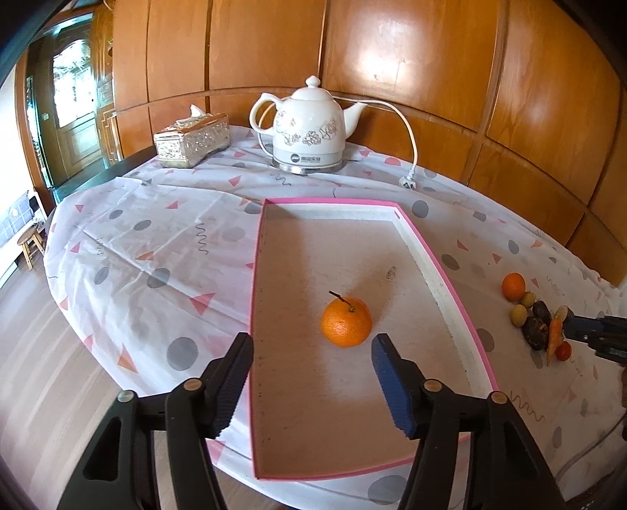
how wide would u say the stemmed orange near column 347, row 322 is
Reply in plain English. 4.0 cm or so.
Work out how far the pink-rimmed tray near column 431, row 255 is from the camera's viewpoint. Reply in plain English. Somewhere near 24.7 cm.
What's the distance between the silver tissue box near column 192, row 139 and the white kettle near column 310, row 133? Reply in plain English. That's roughly 26.8 cm.
